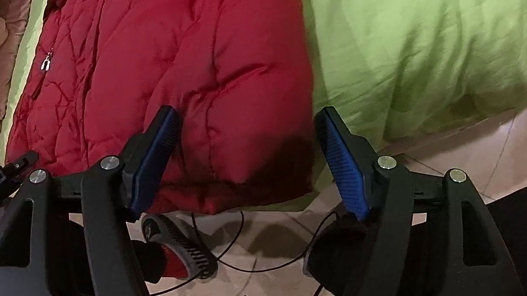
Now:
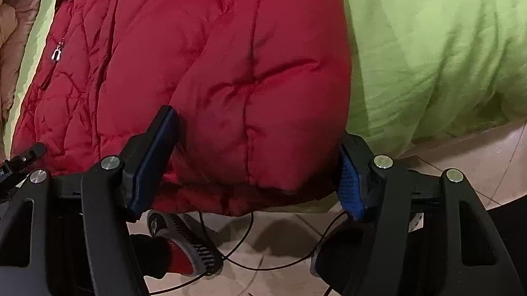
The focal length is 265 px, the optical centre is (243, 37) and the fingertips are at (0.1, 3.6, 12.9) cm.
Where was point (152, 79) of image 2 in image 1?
[131, 87]
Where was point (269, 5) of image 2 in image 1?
[228, 15]
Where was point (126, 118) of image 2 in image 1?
[109, 124]
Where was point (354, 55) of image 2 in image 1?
[315, 59]
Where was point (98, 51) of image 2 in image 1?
[84, 60]
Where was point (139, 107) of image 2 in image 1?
[121, 113]
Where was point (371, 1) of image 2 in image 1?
[332, 6]
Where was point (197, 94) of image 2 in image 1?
[175, 99]
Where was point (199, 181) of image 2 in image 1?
[179, 181]
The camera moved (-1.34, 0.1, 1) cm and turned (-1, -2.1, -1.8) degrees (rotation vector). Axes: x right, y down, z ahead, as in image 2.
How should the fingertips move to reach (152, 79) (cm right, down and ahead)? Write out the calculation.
Same point in image 1: (131, 87)
Lens distortion: too large to triangulate
Depth ≈ 16.3 cm
Right of the camera ≈ -5.9 cm
Down from the camera ≈ 2.7 cm
Offset = (right, down, depth) − fingertips = (-5.9, 2.7, 16.3) − (0.1, 3.6, 12.9) = (-6.0, -0.9, 3.4) cm
Is that point where the fingertips would close? no
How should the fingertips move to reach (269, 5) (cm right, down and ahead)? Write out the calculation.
Same point in image 1: (228, 15)
Lens distortion: small
Corrected for the turn = (228, 15) rotated by (1, 2.1, 1.8) degrees = (238, 10)
Shift in x = 238 − 269 = -31 px
Pixels from centre = 238 − 243 = -5 px
Depth = (focal length × move right − pixels from centre × move ahead) ÷ shift = (265 × (-1.34) − (-5) × 1) ÷ (-31) = (-355.1 − (-5)) ÷ (-31) = -350.1 ÷ (-31) = 11.3 cm
Right of the camera = (x − centre x) × depth ÷ focal length = (269 − 243) × 11.3 ÷ 265 = 1.1 cm
Down from the camera = (y − centre y) × depth ÷ focal length = (5 − 37) × 11.3 ÷ 265 = -1.4 cm
Offset = (right, down, depth) − fingertips = (1.1, -1.4, 11.3) − (0.1, 3.6, 12.9) = (1.0, -5.0, -1.6) cm
Is that point where the fingertips would close? no
